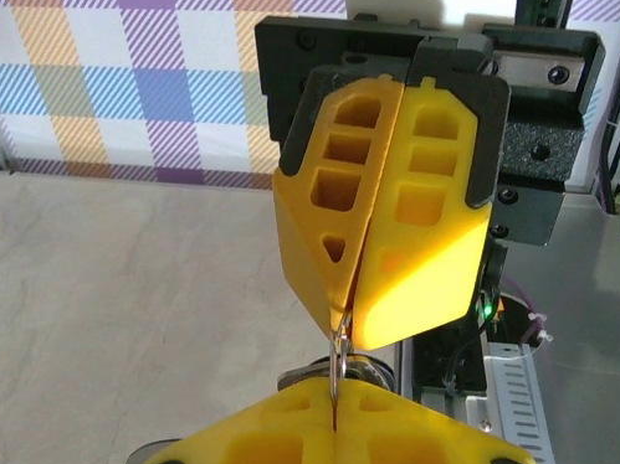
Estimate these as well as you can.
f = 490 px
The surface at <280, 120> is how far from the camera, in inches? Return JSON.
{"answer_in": 6.5}
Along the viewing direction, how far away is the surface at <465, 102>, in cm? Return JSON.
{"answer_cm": 11.8}
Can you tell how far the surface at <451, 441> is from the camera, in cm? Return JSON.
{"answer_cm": 6.8}
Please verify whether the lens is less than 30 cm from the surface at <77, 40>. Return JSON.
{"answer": false}
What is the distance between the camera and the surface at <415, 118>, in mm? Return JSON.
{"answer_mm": 118}
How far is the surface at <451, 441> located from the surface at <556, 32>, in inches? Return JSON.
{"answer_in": 4.9}
